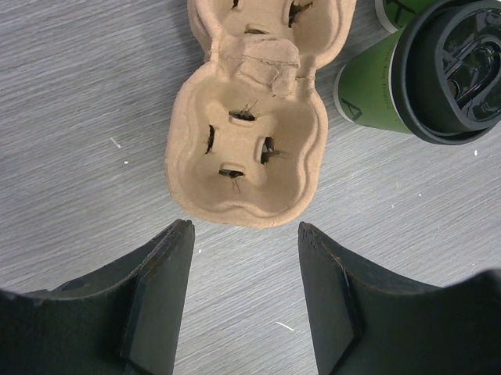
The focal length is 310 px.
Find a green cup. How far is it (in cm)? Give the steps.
Location: (427, 82)
Edge pixels: (417, 15), (417, 136)
Span in pixels = 136 - 15 = 121 px
Physical span: about 6.9 cm
Distance = focal length * physical span / span in pixels = 310 * 6.9 / 121 = 17.7 cm
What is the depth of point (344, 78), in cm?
26.1
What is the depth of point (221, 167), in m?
0.239
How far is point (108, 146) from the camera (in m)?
0.250
